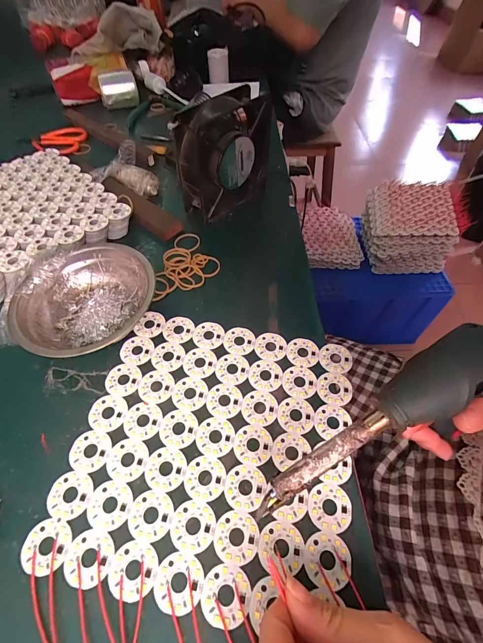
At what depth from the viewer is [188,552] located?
20.9 centimetres

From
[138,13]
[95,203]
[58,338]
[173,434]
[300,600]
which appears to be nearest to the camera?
[300,600]

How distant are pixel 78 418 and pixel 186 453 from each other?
0.097m

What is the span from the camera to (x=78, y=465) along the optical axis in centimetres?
23.9

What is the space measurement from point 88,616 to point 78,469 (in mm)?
87

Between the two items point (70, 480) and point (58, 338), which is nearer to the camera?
point (70, 480)

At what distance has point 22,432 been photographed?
0.254 meters

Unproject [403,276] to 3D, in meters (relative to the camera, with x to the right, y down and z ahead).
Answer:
(0.536, -0.149, 1.033)

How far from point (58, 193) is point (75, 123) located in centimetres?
24.5

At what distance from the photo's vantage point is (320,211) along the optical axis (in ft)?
3.695

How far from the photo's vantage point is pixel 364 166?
7.960 feet

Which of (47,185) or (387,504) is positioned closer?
(387,504)

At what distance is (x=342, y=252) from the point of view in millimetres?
1027

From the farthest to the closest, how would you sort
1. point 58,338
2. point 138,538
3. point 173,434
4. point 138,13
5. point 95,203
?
1. point 138,13
2. point 95,203
3. point 58,338
4. point 173,434
5. point 138,538

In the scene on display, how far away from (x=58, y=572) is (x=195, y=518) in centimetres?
9.1

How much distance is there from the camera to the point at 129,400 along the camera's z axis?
269 mm

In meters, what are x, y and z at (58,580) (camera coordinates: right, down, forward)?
(-0.117, 0.166, 0.200)

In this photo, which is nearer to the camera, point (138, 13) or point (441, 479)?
point (441, 479)

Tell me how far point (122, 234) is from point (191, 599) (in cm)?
36.3

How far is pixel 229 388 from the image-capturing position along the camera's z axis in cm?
27.7

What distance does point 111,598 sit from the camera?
196mm

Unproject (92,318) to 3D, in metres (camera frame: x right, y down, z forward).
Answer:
(-0.149, -0.003, 0.312)
